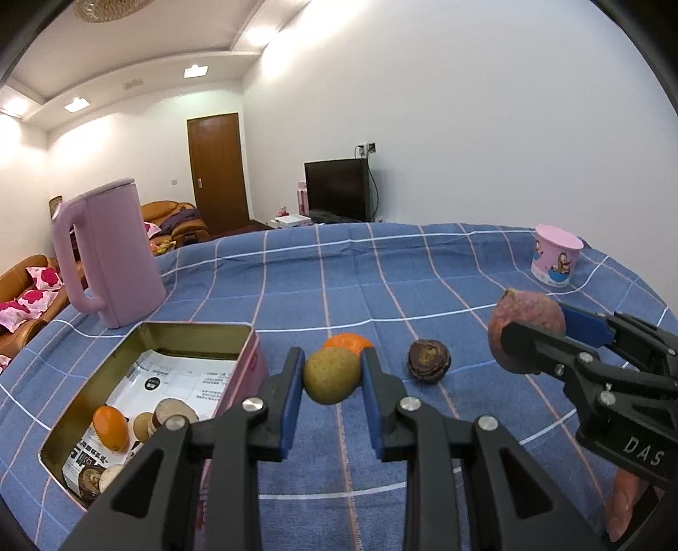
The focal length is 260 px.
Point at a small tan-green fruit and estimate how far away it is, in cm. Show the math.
Pixel: (330, 370)
Edge pixels: (332, 346), (332, 404)
Size in pixels = 404 − 346 = 58 px
Real size ≈ 2.5 cm
Distance = focal length × real size / size in pixels = 260 × 2.5 / 58 = 11.2 cm
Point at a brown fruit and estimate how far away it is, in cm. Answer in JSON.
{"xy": [530, 307], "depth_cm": 10.4}
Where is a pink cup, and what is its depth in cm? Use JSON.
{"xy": [551, 259], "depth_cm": 31.5}
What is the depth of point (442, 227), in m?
0.429
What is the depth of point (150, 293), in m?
0.343
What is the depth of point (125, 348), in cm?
20.0
